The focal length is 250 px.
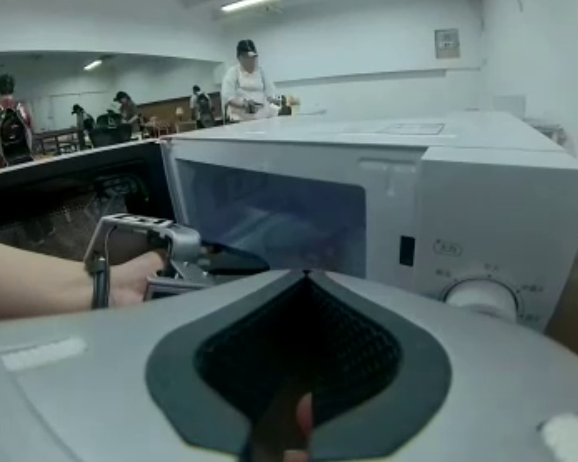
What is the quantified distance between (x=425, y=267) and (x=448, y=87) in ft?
16.474

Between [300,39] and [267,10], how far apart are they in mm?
1055

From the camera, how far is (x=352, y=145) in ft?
0.512

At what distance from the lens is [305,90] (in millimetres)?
4695

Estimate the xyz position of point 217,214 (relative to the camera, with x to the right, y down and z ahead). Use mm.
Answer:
(-121, -25, 426)

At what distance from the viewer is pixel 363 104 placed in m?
4.334

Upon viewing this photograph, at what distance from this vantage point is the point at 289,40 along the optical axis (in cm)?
422.9

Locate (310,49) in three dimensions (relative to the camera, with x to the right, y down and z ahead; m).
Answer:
(0.391, -3.591, 4.145)

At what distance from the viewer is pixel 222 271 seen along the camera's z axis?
10.15 inches

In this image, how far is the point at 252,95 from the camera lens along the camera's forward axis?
7.181ft

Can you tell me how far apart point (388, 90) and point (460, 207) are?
499.4 centimetres

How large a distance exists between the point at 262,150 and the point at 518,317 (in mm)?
215

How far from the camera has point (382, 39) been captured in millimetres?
3505

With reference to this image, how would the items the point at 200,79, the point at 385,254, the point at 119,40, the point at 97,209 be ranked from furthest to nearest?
the point at 200,79 → the point at 119,40 → the point at 97,209 → the point at 385,254

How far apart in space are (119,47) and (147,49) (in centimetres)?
56.6

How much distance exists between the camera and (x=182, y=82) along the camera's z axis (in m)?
5.218

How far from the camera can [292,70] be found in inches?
179.13

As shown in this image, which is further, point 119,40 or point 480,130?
point 119,40

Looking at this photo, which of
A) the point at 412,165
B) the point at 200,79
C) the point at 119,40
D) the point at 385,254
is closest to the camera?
the point at 412,165

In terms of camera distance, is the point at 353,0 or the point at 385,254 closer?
the point at 385,254

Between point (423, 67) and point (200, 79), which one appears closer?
point (423, 67)

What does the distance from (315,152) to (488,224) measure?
122mm

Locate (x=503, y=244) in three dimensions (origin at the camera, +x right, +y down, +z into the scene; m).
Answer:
(0.099, 0.013, 0.098)
